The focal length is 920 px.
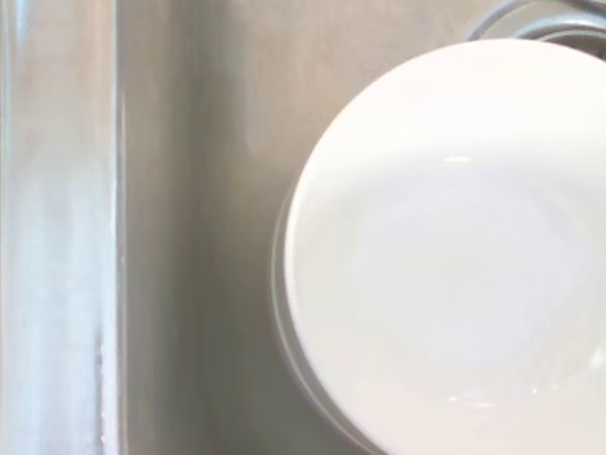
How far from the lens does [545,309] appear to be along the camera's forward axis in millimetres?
326

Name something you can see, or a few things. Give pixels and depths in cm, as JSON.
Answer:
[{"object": "white bowl", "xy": [499, 268], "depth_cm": 32.6}]

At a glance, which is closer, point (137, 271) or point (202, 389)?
point (137, 271)

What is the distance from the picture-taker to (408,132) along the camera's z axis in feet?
1.03

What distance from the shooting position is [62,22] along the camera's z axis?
0.22 metres

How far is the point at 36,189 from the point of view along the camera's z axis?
0.694 ft

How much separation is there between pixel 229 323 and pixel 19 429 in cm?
19.9

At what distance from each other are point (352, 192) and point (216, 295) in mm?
107

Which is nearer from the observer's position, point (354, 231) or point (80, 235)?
point (80, 235)

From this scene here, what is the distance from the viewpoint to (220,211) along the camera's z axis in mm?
399

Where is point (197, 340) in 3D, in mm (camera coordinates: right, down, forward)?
(-45, 48, 389)

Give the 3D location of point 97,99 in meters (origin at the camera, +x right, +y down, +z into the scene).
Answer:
(-0.048, -0.030, 0.215)

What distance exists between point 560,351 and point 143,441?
0.523 ft

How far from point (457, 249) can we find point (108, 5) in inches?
6.23

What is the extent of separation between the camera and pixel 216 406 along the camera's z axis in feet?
1.27

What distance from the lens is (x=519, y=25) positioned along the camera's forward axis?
0.42 metres

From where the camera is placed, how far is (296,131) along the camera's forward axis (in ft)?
1.34
